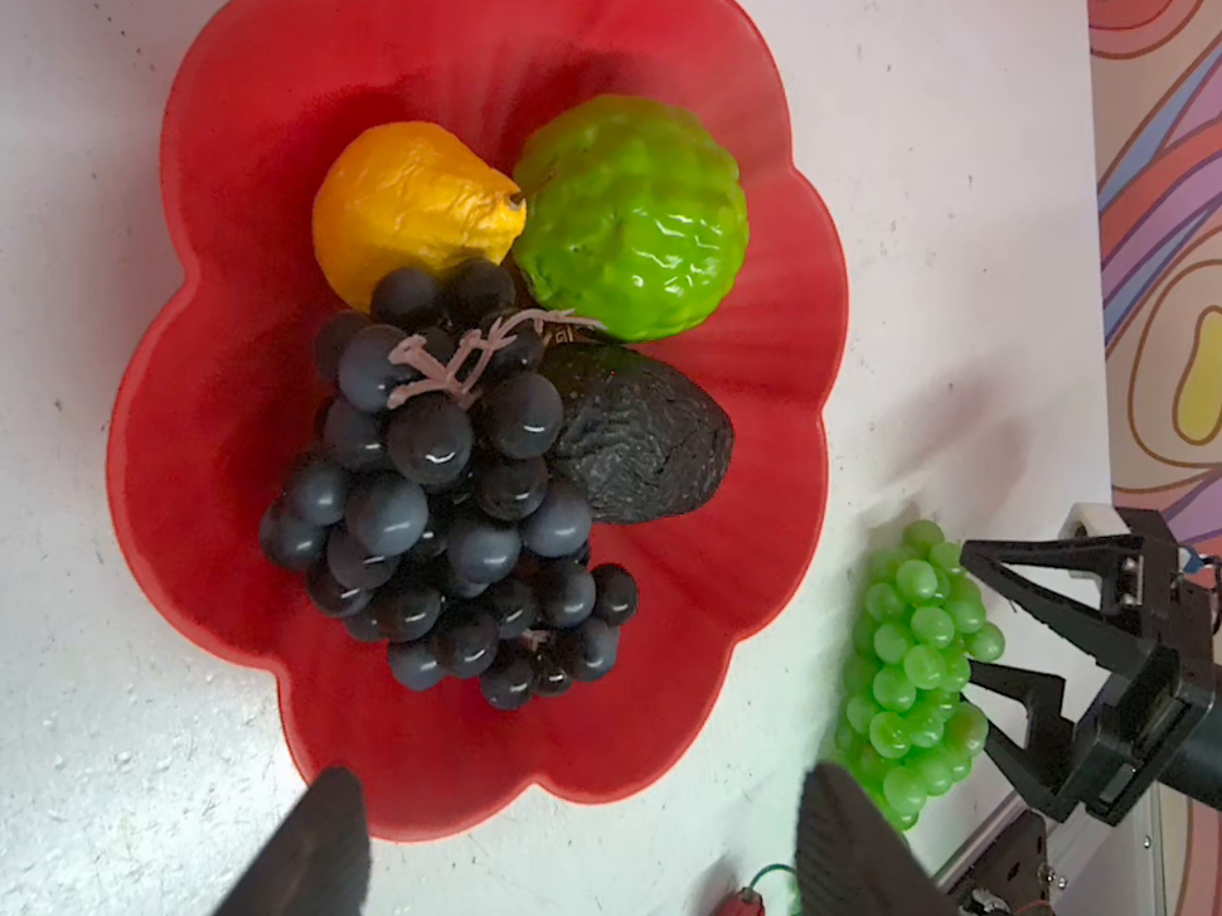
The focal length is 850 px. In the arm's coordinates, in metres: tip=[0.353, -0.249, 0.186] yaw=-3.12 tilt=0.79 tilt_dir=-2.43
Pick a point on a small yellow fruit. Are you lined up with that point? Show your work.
Small yellow fruit: pixel (411, 202)
Going straight down, the gripper lands at: (223, 576)
Error right in the picture ≈ 0.042 m
Error up in the picture ≈ 0.084 m
Picture right, in the arm's axes = (cos(yaw), sin(yaw)) = (cos(-3.12), sin(-3.12)) = (-1.000, -0.022)
Picture up, in the arm's axes = (-sin(yaw), cos(yaw)) = (0.022, -1.000)
Move = error right × picture right + error up × picture up = 0.042 × (-1.000, -0.022) + 0.084 × (0.022, -1.000) = (-0.040, -0.085) m
Target = tip + move = (0.353, -0.249) + (-0.040, -0.085) = (0.313, -0.334) m
Distance to move = √((-0.040)² + (-0.085)²) = 0.094 m
Lined up (within 0.02 m)? 0.094 ≥ 0.02, so no
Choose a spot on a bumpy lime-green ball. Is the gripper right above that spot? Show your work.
Bumpy lime-green ball: pixel (636, 217)
Going straight down, the gripper lands at: (223, 576)
Error right in the picture ≈ 0.107 m
Error up in the picture ≈ 0.085 m
Picture right, in the arm's axes = (cos(yaw), sin(yaw)) = (cos(-3.12), sin(-3.12)) = (-1.000, -0.022)
Picture up, in the arm's axes = (-sin(yaw), cos(yaw)) = (0.022, -1.000)
Move = error right × picture right + error up × picture up = 0.107 × (-1.000, -0.022) + 0.085 × (0.022, -1.000) = (-0.105, -0.087) m
Target = tip + move = (0.353, -0.249) + (-0.105, -0.087) = (0.248, -0.336) m
Distance to move = √((-0.105)² + (-0.087)²) = 0.136 m
Lined up (within 0.02 m)? 0.136 ≥ 0.02, so no
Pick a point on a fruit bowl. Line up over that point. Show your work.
Fruit bowl: pixel (512, 18)
Going straight down, the gripper lands at: (223, 576)
Error right in the picture ≈ 0.088 m
Error up in the picture ≈ 0.144 m
Picture right, in the arm's axes = (cos(yaw), sin(yaw)) = (cos(-3.12), sin(-3.12)) = (-1.000, -0.022)
Picture up, in the arm's axes = (-sin(yaw), cos(yaw)) = (0.022, -1.000)
Move = error right × picture right + error up × picture up = 0.088 × (-1.000, -0.022) + 0.144 × (0.022, -1.000) = (-0.085, -0.146) m
Target = tip + move = (0.353, -0.249) + (-0.085, -0.146) = (0.268, -0.395) m
Distance to move = √((-0.085)² + (-0.146)²) = 0.169 m
Already lined up (within 0.02 m)? 0.169 ≥ 0.02, so no
